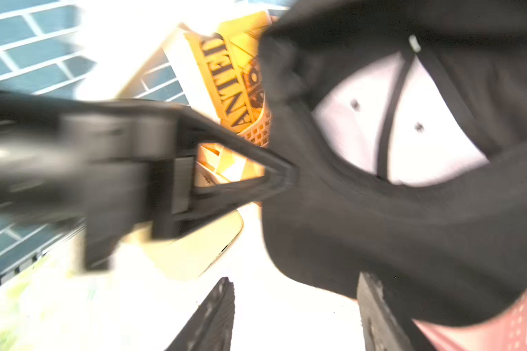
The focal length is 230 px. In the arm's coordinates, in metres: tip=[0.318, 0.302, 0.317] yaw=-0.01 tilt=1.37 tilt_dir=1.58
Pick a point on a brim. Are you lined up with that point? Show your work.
Brim: at (423, 240)
Spot straight below the gripper: below the image
Error right in the image ≈ 0.087 m
Error up in the image ≈ 0.050 m
Image right, in the arm's axes = (cos(yaw), sin(yaw)) = (cos(-0.01), sin(-0.01)) = (1.000, -0.010)
Image up, in the arm's axes = (-sin(yaw), cos(yaw)) = (0.010, 1.000)
Move = error right * image right + error up * image up = 0.087 * (1.000, -0.010) + 0.050 * (0.010, 1.000) = (0.087, 0.049) m
Target = tip + move = (0.318, 0.302) + (0.087, 0.049) = (0.405, 0.351) m
Length of the move = sqrt(0.087^2 + 0.049^2) = 0.100 m
Lined up (within 0.02 m)? 0.100 >= 0.02, so no
